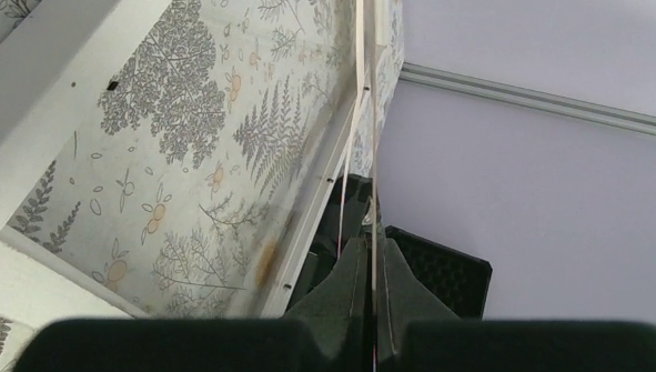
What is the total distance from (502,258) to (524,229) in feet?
0.225

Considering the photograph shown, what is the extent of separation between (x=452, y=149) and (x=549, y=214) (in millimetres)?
219

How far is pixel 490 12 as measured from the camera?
0.724 metres

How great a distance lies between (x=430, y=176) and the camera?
0.901m

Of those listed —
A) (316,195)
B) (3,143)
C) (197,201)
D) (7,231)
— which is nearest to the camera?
(3,143)

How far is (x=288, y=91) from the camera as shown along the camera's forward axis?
0.394 metres

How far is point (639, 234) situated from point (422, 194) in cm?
40.1

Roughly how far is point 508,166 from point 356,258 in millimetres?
838

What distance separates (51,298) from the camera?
0.560 feet

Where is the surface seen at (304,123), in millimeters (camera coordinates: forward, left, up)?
(454, 20, 59)

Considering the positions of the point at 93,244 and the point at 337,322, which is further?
the point at 93,244

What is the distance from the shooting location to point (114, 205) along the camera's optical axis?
23.0 cm

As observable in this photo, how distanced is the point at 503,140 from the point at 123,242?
0.794 m

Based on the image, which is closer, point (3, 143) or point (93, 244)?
point (3, 143)

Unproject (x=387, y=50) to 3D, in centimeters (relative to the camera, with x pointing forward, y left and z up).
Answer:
(74.2, -9.6, 21.3)

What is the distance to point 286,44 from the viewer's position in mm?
368

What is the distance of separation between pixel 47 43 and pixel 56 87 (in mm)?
18

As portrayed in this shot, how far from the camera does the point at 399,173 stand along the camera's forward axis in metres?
0.912

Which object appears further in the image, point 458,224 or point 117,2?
point 458,224

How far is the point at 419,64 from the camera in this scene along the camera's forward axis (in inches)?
36.72

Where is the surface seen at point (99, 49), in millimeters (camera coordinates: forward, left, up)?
(162, 73, 44)

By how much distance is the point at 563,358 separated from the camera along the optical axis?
0.101 ft

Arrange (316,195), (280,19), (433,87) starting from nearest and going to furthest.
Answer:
(280,19) → (316,195) → (433,87)
